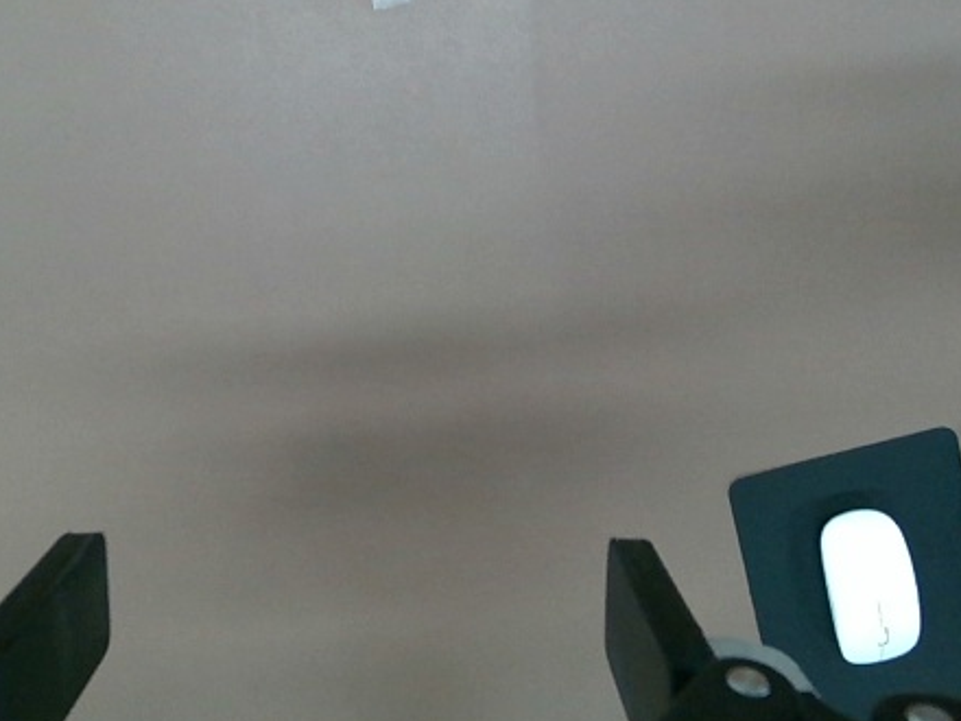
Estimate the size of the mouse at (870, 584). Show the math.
Real span: about 10.9 cm
Edge pixels: (855, 509), (887, 661)
Span in the image = sqrt((887 - 855)^2 + (661 - 509)^2) = 155 px
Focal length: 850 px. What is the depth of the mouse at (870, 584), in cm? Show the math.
Depth = focal length * real span / span in the image = 850 * 10.9 / 155 = 59.8 cm
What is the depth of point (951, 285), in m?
0.57
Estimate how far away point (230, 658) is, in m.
0.60
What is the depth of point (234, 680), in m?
0.60
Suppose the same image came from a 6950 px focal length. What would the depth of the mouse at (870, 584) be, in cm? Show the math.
Depth = focal length * real span / span in the image = 6950 * 10.9 / 155 = 488.7 cm
